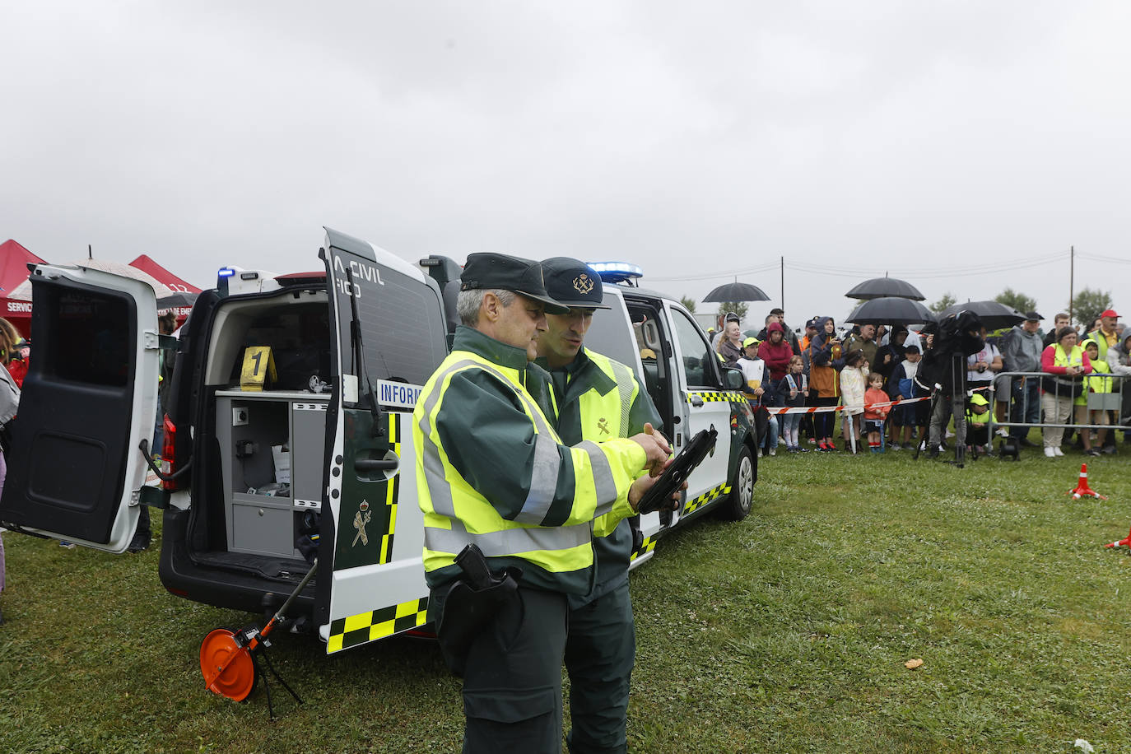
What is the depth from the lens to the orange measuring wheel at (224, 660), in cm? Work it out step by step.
Opposite edges: (227, 629), (227, 697)
True size across the line of sight ≈ 31.6 cm
Size in the image = 697 - 629 = 68 px
Focal length ≈ 710 px
Depth = focal length · true size / size in the image = 710 · 31.6 / 68 = 329.9 cm
